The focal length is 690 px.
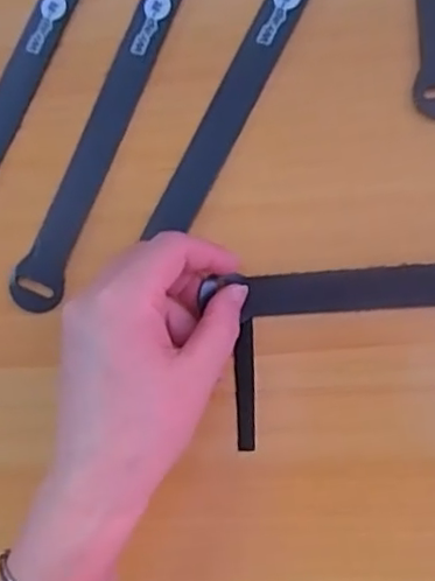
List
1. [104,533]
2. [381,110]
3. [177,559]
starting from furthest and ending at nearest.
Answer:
[381,110] → [177,559] → [104,533]

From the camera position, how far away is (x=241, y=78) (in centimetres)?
35.3

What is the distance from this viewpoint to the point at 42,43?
37.3cm

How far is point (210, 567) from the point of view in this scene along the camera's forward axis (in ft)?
1.025

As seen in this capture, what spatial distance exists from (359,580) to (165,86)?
10.13 inches

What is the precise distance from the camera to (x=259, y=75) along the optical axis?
35.3cm

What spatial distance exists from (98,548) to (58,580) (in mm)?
19

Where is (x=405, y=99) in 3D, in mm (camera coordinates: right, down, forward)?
(88, -88, 341)

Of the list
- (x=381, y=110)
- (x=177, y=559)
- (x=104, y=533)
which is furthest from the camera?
(x=381, y=110)

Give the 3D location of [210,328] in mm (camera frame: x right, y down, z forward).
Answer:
(-3, 17, 303)

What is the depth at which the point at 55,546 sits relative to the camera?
0.265 m

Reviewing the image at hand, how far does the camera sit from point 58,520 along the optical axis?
26.6 centimetres

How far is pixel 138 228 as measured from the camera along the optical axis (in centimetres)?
34.6

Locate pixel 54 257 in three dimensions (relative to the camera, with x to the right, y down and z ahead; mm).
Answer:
(-82, -16, 353)

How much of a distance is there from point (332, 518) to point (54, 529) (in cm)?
13.4

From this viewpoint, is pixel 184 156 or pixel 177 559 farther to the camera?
pixel 184 156

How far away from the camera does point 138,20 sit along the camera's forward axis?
0.367 metres

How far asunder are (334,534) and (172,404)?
111 millimetres

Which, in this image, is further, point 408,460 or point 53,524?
point 408,460

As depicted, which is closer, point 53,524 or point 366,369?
point 53,524

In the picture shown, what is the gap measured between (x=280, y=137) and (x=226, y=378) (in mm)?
119

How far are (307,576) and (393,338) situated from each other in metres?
0.121

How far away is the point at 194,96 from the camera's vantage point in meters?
0.354
